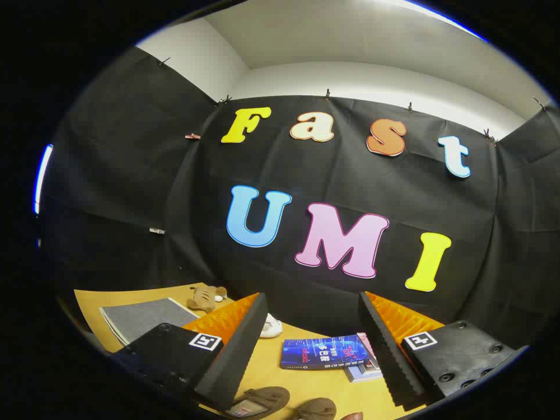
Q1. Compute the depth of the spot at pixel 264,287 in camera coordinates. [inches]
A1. 33.7in

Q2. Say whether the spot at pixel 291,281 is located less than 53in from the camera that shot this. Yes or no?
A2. Yes

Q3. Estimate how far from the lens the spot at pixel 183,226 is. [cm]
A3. 114.2cm

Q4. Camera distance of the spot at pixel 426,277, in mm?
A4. 606mm

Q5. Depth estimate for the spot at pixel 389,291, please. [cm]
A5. 65.5cm

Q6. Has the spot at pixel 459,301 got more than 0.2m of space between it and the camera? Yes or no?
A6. Yes

